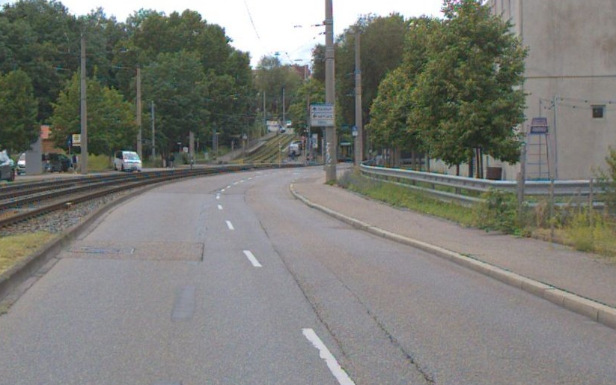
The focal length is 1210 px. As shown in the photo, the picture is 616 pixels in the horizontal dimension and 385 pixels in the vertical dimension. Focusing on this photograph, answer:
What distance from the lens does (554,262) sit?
1734cm

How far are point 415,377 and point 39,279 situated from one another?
718 cm

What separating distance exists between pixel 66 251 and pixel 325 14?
4372 centimetres

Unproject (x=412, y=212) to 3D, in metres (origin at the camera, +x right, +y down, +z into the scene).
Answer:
(2.65, 0.47, 31.10)

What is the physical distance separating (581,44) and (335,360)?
35.1 meters

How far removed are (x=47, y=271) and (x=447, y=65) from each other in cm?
2287

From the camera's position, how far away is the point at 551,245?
20.1 metres

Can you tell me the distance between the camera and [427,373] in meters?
8.91

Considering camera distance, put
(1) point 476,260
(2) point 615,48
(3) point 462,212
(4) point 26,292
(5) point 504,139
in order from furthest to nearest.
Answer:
(2) point 615,48
(5) point 504,139
(3) point 462,212
(1) point 476,260
(4) point 26,292

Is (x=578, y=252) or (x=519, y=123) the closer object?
(x=578, y=252)

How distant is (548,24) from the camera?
4277 cm

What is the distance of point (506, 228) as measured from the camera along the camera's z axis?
77.3 ft

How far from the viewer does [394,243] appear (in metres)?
22.4

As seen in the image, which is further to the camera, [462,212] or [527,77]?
[527,77]

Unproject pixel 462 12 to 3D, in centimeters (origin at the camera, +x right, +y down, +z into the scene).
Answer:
(470, -525, 3732)

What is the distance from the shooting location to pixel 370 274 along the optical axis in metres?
16.2

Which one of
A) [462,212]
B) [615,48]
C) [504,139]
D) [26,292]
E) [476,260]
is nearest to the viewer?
[26,292]

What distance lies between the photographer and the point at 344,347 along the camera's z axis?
10138mm

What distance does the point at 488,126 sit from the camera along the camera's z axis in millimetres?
36473

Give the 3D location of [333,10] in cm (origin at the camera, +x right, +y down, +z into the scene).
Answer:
(126, -874, 6122)

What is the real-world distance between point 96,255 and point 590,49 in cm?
2812

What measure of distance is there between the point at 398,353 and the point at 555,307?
391 centimetres

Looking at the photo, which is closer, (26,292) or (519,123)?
(26,292)
